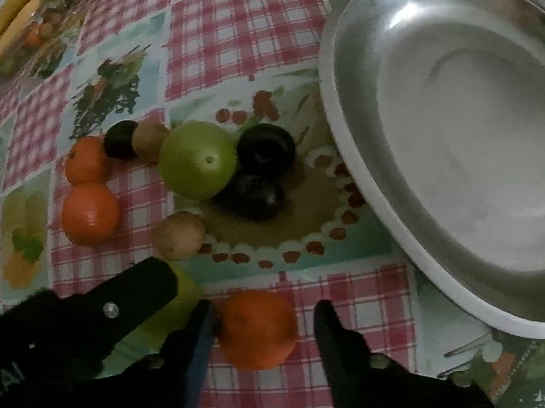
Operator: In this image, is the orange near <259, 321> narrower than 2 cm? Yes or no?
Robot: no
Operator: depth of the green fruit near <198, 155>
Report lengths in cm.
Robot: About 11.2 cm from the camera.
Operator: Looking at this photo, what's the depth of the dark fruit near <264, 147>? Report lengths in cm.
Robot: 12.6 cm or so.
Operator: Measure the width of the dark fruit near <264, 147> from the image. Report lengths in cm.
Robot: 2.7 cm or so.
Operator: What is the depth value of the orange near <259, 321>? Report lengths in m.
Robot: The camera is 0.113 m from the orange near <259, 321>.
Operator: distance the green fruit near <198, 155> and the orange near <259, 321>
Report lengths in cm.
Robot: About 7.1 cm apart.
